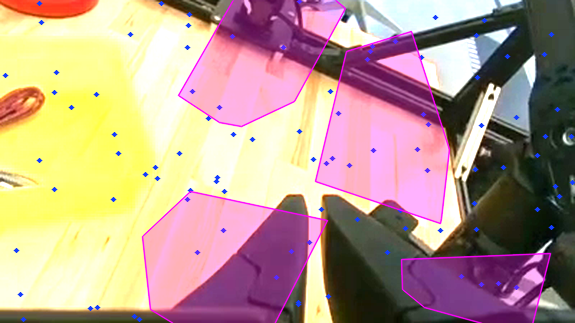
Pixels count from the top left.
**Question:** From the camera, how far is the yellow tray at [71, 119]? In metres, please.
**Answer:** 0.491 metres

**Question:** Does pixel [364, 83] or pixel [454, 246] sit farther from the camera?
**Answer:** pixel [364, 83]

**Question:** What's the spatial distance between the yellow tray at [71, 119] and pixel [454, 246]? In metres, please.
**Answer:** 0.398 metres

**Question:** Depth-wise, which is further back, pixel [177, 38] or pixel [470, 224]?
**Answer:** pixel [177, 38]

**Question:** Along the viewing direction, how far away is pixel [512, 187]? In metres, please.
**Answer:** 0.334 metres

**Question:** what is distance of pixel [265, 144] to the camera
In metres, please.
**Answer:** 0.590 metres

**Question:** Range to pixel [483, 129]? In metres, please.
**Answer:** 0.728 metres

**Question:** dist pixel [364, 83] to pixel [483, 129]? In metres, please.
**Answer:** 0.197 metres

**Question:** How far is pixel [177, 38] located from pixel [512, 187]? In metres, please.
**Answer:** 0.490 metres

